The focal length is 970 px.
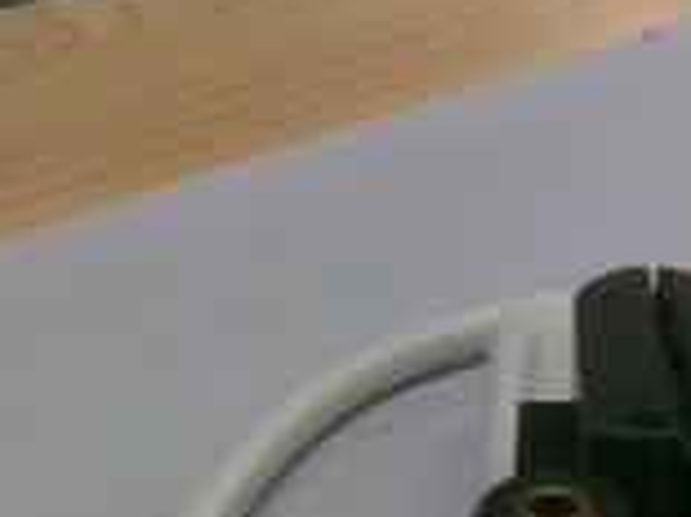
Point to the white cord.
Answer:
(283, 452)

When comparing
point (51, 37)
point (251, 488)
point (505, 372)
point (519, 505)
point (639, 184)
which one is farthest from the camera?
point (51, 37)

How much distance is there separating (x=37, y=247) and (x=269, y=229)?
3.9 cm

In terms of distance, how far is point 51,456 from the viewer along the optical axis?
15.2 centimetres

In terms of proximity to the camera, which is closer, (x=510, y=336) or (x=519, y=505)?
(x=519, y=505)

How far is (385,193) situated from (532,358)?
78mm

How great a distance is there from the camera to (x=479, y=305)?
0.516 ft

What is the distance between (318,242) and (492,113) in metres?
0.044

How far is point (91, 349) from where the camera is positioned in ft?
0.537

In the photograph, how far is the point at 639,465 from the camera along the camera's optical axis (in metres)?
0.075

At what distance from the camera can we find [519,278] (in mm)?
160

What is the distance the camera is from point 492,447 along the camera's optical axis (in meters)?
0.096

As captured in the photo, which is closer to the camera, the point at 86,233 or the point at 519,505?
the point at 519,505

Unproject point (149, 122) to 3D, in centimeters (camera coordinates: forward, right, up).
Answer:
(22.9, -4.2, 3.0)

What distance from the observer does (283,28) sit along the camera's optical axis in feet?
0.802

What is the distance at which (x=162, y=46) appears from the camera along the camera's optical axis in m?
0.245

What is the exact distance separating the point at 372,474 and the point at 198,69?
12.9cm

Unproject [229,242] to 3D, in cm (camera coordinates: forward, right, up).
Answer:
(17.4, -1.9, 0.2)
